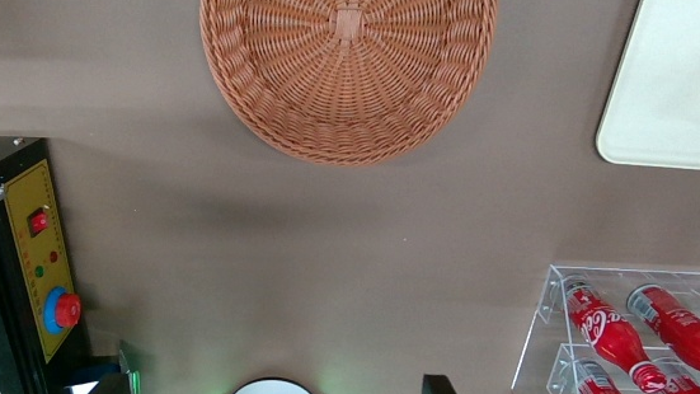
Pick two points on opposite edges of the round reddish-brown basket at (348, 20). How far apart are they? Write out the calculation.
Actual size ≈ 28.8 cm
Edges: (203, 38), (491, 38)
Size in pixels = 491 - 203 = 288 px
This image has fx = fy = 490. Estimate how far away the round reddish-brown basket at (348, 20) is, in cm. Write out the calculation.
Depth = focal length × actual size / size in pixels = 490 × 28.8 / 288 = 49.0 cm
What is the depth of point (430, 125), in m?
0.53
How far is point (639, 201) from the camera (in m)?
0.63
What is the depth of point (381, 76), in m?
0.55
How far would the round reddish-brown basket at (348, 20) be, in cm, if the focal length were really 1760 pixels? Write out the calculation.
Depth = focal length × actual size / size in pixels = 1760 × 28.8 / 288 = 176.0 cm
